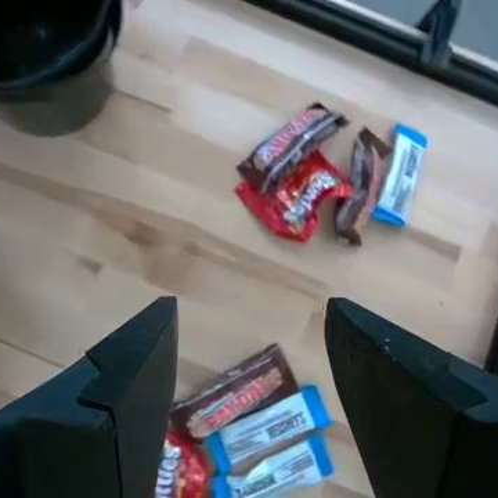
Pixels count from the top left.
<question>To move the brown candy @ <256, 382> onto the spot where the red wrapper @ <284, 208> is, which way and how far in camera left/right, up/down and forward/back?</question>
<answer>Right 0.025 metres, up 0.133 metres, forward 0.031 metres</answer>
<question>Is the brown candy wider than 0.05 metres across?</question>
<answer>Nope</answer>
